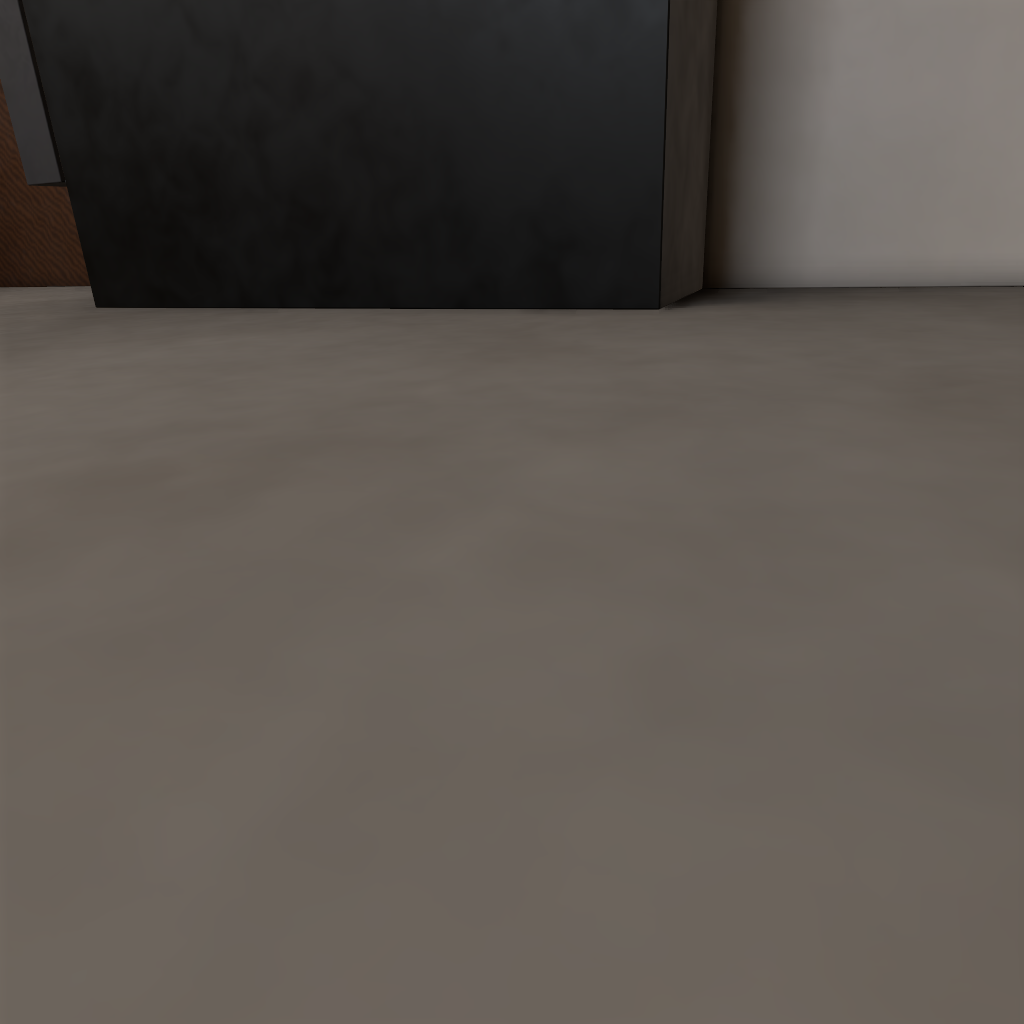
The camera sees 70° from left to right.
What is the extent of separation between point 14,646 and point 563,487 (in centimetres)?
16.3

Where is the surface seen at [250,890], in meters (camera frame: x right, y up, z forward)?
(-0.037, -0.053, 0.102)

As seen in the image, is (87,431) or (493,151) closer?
(87,431)

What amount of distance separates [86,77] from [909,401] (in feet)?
3.563

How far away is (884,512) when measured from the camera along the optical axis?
22.1cm

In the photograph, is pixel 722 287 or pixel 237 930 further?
pixel 722 287

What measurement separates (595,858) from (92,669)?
4.58 inches

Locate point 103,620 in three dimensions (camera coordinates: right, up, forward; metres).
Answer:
(-0.100, -0.026, 0.177)

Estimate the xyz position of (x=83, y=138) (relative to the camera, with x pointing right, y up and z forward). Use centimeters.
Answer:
(-58.1, 50.6, 98.5)

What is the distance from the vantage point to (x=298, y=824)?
113 millimetres

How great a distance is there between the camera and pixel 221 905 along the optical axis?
0.100m

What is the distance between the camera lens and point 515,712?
0.137 m

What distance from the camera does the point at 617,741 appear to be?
0.128 metres

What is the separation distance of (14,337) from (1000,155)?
108.1 centimetres

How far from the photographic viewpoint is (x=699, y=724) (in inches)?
5.18

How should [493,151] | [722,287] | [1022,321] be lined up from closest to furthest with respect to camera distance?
[1022,321], [493,151], [722,287]

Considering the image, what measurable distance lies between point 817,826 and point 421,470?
0.652ft

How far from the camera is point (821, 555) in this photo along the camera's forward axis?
195mm

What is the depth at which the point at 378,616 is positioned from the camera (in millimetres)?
174

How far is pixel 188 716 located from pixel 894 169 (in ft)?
3.180

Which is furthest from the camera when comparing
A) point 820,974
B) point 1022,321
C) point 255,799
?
point 1022,321

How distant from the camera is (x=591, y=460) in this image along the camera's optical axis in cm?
28.2

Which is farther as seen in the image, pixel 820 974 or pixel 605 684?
pixel 605 684
